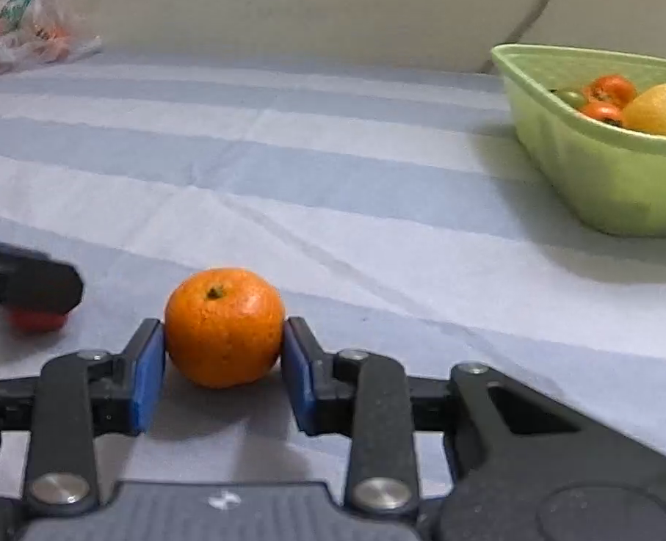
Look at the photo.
From this vantage point, how far off is point (192,537)?
5.0 centimetres
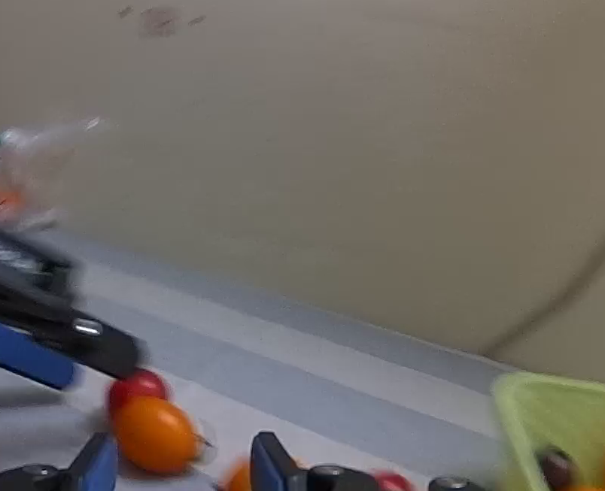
From this vantage point, how far off is point (457,342)?
41.7 centimetres
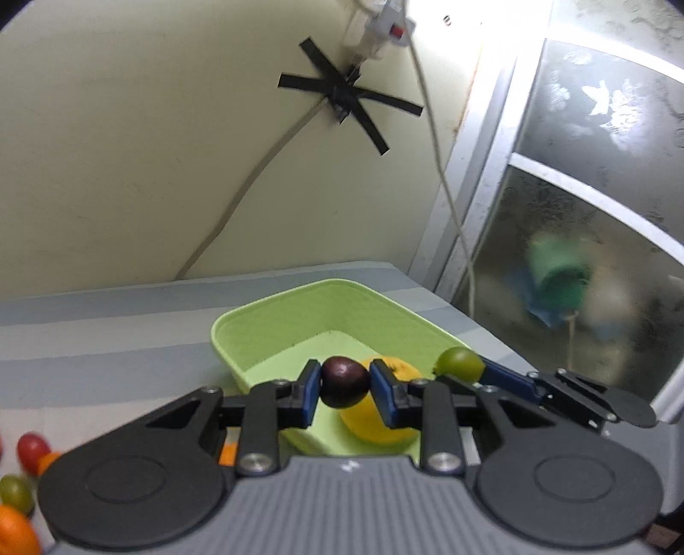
From this vantage point, how far off is point (137,227)?
28.6 centimetres
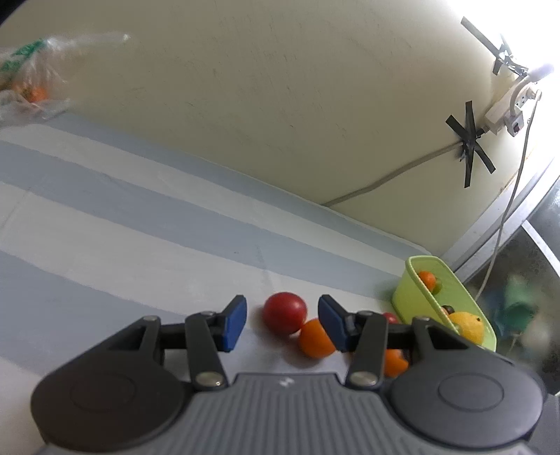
From this vantage point, how far off is point (194,90)?
25.5 centimetres
